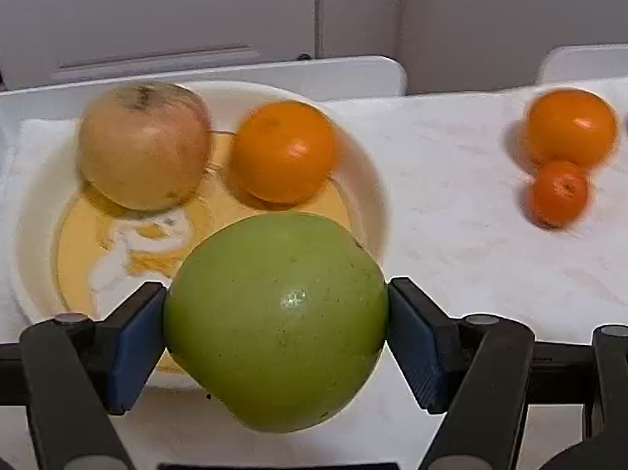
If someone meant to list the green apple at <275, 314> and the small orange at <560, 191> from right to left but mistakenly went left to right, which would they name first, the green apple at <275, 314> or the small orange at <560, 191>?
the green apple
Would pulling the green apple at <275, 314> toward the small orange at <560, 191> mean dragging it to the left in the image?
no
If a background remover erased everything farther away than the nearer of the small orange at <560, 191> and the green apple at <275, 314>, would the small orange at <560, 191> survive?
no
